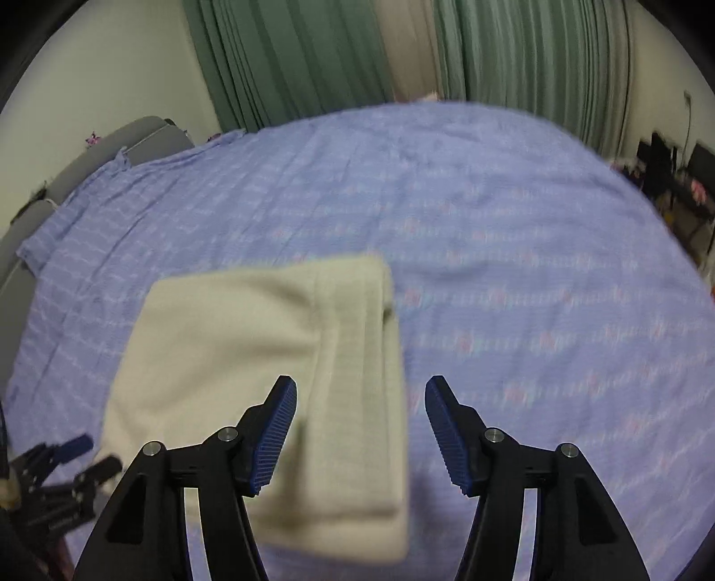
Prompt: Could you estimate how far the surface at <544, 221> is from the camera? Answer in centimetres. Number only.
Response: 29.4

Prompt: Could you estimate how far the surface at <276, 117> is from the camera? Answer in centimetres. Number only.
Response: 162.7

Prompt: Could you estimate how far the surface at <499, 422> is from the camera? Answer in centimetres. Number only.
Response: 16.7

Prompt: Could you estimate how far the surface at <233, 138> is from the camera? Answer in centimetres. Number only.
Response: 110.3

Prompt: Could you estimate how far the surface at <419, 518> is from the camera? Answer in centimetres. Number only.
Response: 13.6

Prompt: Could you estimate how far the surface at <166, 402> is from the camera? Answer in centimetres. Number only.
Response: 17.5

